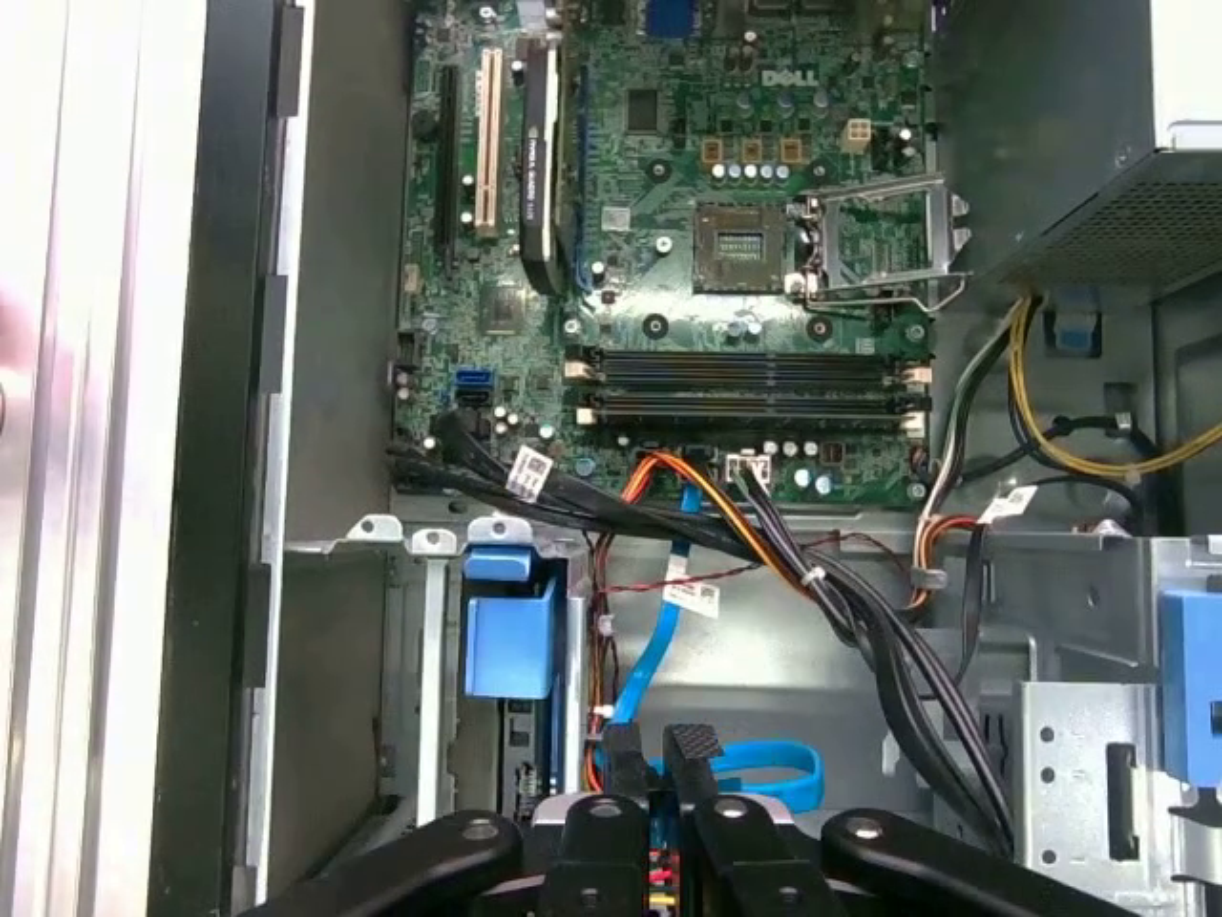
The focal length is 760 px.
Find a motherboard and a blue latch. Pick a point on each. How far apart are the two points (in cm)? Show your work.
Motherboard: at (625, 161), depth ≈ 35.7 cm
Blue latch: at (1190, 616), depth ≈ 18.3 cm
Difference in the image plane ≈ 22.5 cm
Depth difference = 35.7 - 18.3 = 17.4 cm
Straight-line distance = √(difference in the image plane² + depth difference²) = √(22.5² + 17.4²) = 28.4 cm
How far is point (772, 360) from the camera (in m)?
0.339
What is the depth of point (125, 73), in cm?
39.2
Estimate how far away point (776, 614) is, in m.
0.355
